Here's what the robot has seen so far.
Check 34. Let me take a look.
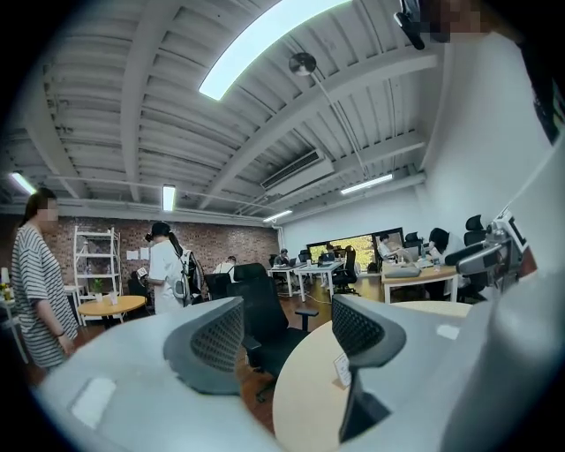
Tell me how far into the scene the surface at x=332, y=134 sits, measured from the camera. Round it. About 1.8 metres.
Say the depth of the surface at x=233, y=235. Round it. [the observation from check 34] About 4.4 metres.
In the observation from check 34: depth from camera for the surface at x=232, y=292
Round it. About 1.0 metres.
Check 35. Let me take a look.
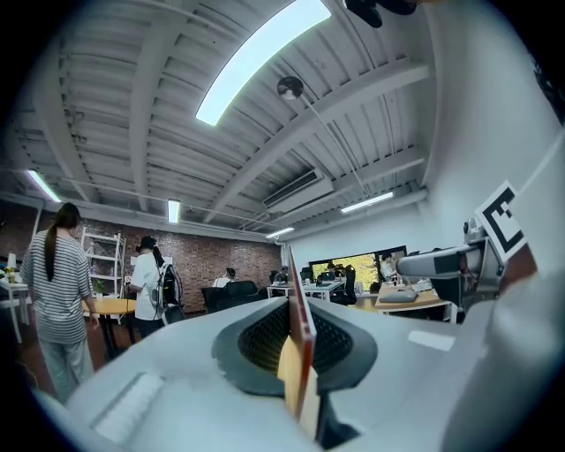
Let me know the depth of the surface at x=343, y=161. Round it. About 2.1 metres.
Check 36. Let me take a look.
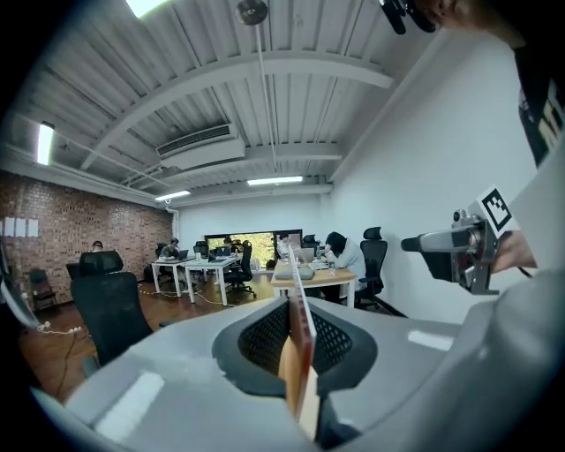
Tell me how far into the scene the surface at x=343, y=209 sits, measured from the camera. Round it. About 2.8 metres.
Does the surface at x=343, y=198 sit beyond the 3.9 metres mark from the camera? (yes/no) No.
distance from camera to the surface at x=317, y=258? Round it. About 1.9 metres.
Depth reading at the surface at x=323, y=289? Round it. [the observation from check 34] About 3.3 metres.
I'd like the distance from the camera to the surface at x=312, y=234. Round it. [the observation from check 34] About 5.0 metres.
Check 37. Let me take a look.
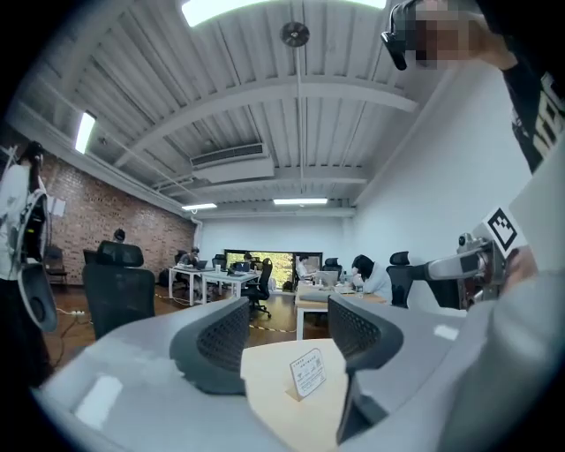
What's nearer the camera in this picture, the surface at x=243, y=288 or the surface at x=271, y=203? The surface at x=243, y=288.
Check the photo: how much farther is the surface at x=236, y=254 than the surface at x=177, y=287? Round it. About 1.5 metres.
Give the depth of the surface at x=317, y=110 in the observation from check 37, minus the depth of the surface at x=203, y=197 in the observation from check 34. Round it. -1.7 metres.
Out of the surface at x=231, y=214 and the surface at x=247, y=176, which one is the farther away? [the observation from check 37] The surface at x=231, y=214.
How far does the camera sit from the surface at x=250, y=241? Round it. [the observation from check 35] About 5.0 metres.
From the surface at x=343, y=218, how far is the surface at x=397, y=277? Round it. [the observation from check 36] About 1.8 metres.
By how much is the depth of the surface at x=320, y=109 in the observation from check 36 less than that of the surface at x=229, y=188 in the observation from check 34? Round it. 1.6 metres.
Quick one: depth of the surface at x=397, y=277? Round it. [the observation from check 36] About 1.3 metres.
